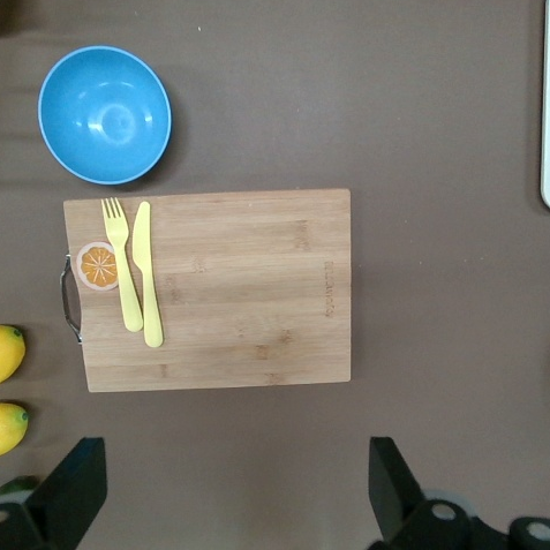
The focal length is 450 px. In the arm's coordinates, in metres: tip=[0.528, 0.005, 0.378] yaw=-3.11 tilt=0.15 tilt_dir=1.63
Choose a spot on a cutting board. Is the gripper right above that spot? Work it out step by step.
Cutting board: at (251, 266)
Where the gripper would land: (256, 257)
Offset right in the image ≈ -0.004 m
Offset up in the image ≈ -0.011 m
Image right, in the arm's axes = (cos(yaw), sin(yaw)) = (cos(-3.11), sin(-3.11)) = (-1.000, -0.032)
Image up, in the arm's axes = (-sin(yaw), cos(yaw)) = (0.032, -1.000)
Move = offset right · image right + offset up · image up = -0.004 · (-1.000, -0.032) + (-0.011) · (0.032, -1.000) = (0.004, 0.011) m
Target = tip + move = (0.528, 0.005) + (0.004, 0.011) = (0.532, 0.016) m
Distance to move = √(0.004² + 0.011²) = 0.012 m
Lined up (within 0.02 m)? 0.012 < 0.02, so yes
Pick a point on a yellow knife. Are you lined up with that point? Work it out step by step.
Yellow knife: at (141, 232)
Where the gripper would land: (256, 257)
Offset right in the image ≈ -0.130 m
Offset up in the image ≈ 0.033 m
Image right, in the arm's axes = (cos(yaw), sin(yaw)) = (cos(-3.11), sin(-3.11)) = (-1.000, -0.032)
Image up, in the arm's axes = (-sin(yaw), cos(yaw)) = (0.032, -1.000)
Move = offset right · image right + offset up · image up = -0.130 · (-1.000, -0.032) + 0.033 · (0.032, -1.000) = (0.131, -0.029) m
Target = tip + move = (0.528, 0.005) + (0.131, -0.029) = (0.659, -0.024) m
Distance to move = √(0.131² + (-0.029)²) = 0.134 m
Lined up (within 0.02 m)? 0.134 ≥ 0.02, so no
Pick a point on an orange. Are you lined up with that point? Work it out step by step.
Orange: at (95, 261)
Where the gripper would land: (256, 257)
Offset right in the image ≈ -0.186 m
Offset up in the image ≈ 0.001 m
Image right, in the arm's axes = (cos(yaw), sin(yaw)) = (cos(-3.11), sin(-3.11)) = (-1.000, -0.032)
Image up, in the arm's axes = (-sin(yaw), cos(yaw)) = (0.032, -1.000)
Move = offset right · image right + offset up · image up = -0.186 · (-1.000, -0.032) + 0.001 · (0.032, -1.000) = (0.186, 0.005) m
Target = tip + move = (0.528, 0.005) + (0.186, 0.005) = (0.714, 0.010) m
Distance to move = √(0.186² + 0.005²) = 0.186 m
Lined up (within 0.02 m)? 0.186 ≥ 0.02, so no
